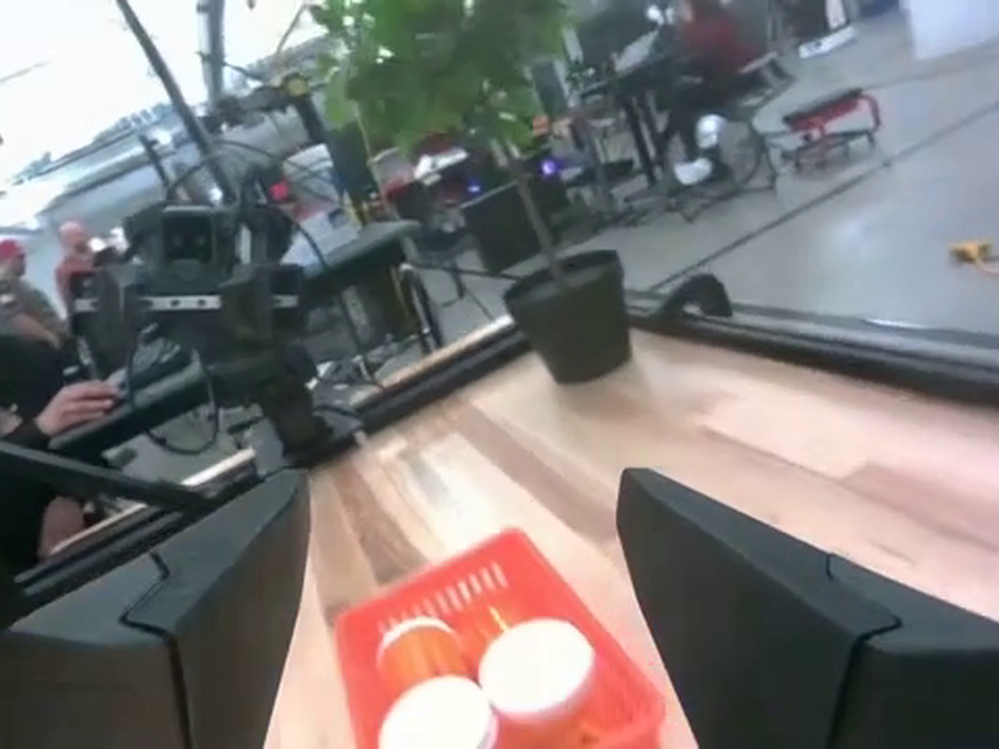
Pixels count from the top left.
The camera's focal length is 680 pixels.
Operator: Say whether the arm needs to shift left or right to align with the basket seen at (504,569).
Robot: right
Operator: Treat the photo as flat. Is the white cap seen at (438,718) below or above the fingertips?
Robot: below
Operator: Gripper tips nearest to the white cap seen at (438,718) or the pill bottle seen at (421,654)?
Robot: the white cap
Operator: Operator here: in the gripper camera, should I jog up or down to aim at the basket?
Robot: down
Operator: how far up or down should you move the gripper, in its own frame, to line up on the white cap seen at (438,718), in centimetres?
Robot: 15.7 cm down
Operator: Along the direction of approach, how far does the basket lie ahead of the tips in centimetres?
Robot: 21.6 cm
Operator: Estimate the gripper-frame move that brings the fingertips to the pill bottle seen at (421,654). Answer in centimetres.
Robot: 0.1 cm to the left, 19.4 cm down and 17.5 cm forward
